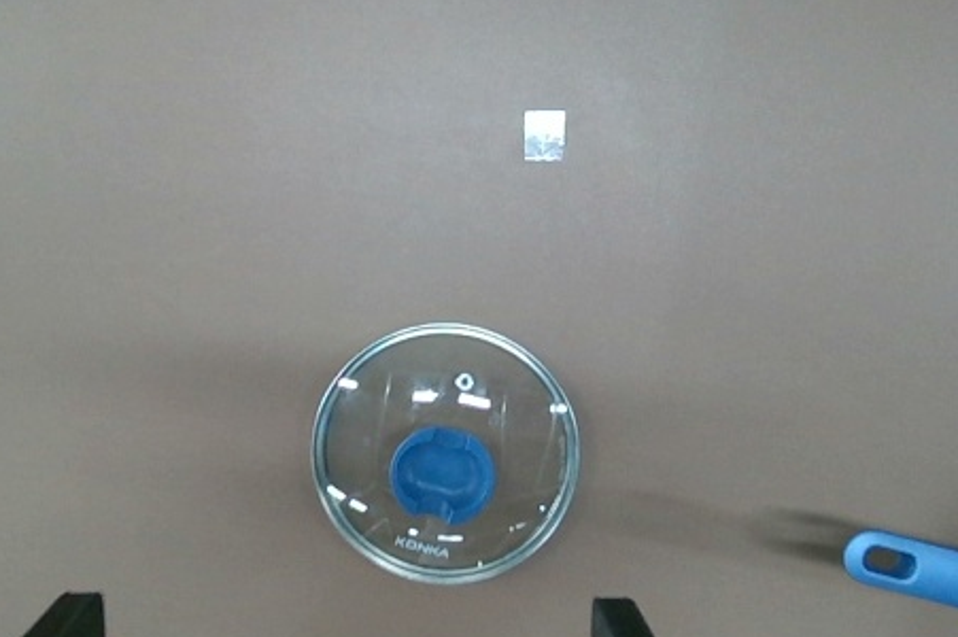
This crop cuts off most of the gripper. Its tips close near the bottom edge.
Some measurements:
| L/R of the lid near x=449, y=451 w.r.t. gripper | right |
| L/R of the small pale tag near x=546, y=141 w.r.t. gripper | right |
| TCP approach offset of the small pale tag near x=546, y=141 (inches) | 14.1 |
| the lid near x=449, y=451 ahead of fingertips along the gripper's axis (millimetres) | 336 |
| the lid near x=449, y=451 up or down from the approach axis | down |
